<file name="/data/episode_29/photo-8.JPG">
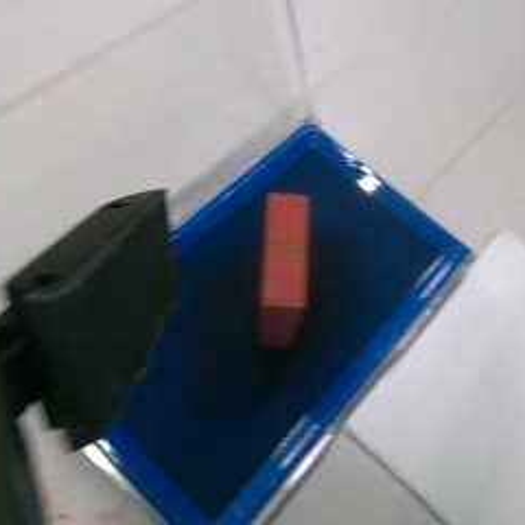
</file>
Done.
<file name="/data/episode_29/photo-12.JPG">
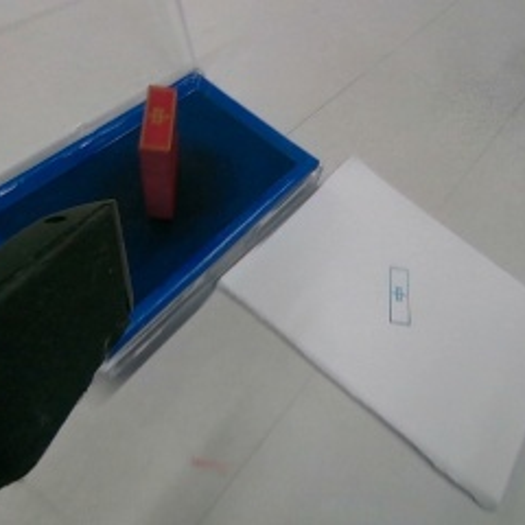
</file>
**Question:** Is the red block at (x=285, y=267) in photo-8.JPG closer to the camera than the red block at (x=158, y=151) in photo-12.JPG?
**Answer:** yep

